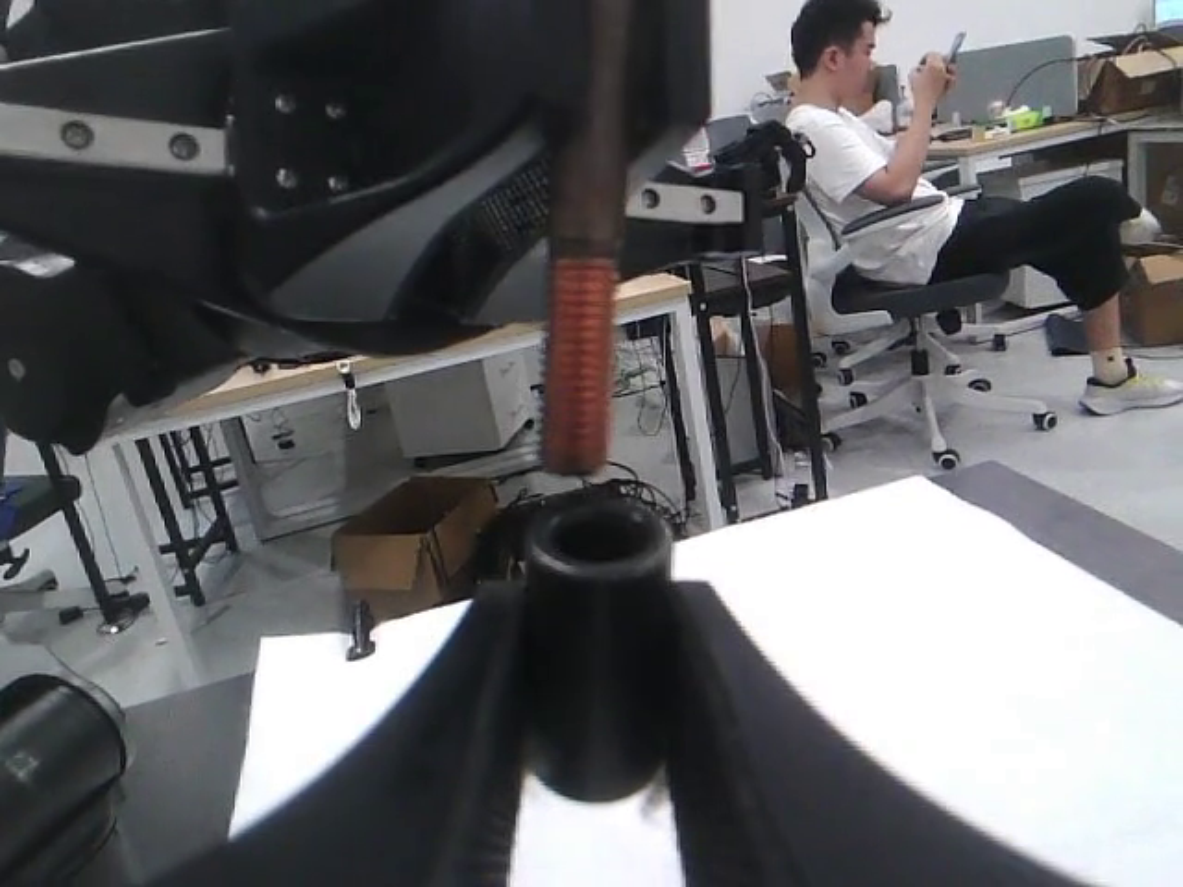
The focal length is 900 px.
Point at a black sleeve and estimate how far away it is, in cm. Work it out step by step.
Position in the image: (596, 647)
Edges: (597, 490), (597, 802)
Span in pixels = 802 - 490 = 312 px
True span ≈ 3.7 cm
Distance = focal length * true span / span in pixels = 900 * 3.7 / 312 = 10.7 cm
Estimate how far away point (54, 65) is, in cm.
14.7
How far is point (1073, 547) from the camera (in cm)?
68.6
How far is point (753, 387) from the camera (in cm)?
253.8
